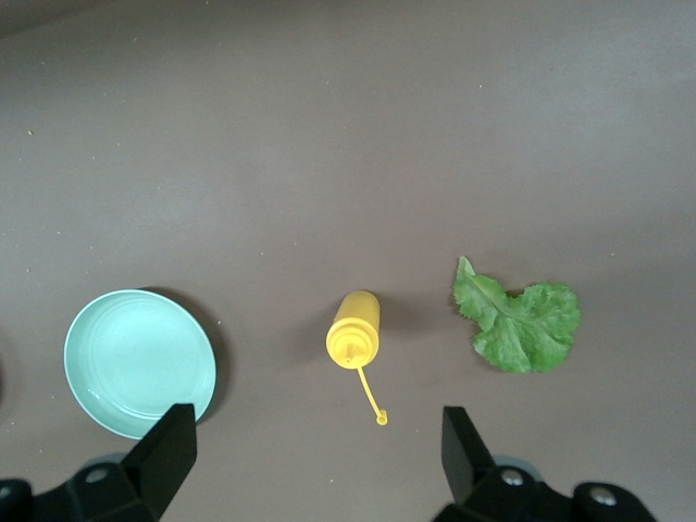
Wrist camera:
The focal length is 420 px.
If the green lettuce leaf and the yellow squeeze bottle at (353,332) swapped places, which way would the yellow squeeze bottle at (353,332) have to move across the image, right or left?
right

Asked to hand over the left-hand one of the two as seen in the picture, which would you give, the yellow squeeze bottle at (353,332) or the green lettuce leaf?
the yellow squeeze bottle

